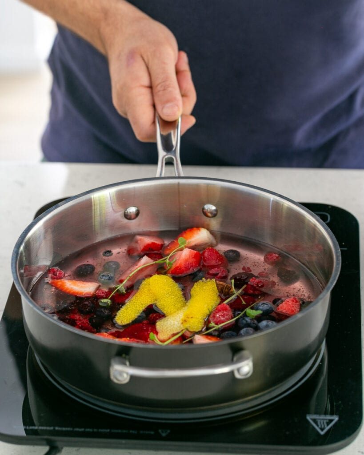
The strawberry slice at [192, 240] appears at a camera distance of 83 cm.
Between the yellow citrus zest at [151, 296] and the strawberry slice at [192, 240], the distance is 10 cm.
Between the spot at pixel [226, 83] and the spot at pixel [262, 281], the lens is nearest to the spot at pixel [262, 281].
Depth comparison of the thyme sprig at [232, 319] and the spot at pixel [137, 20]: the farther is the spot at pixel [137, 20].
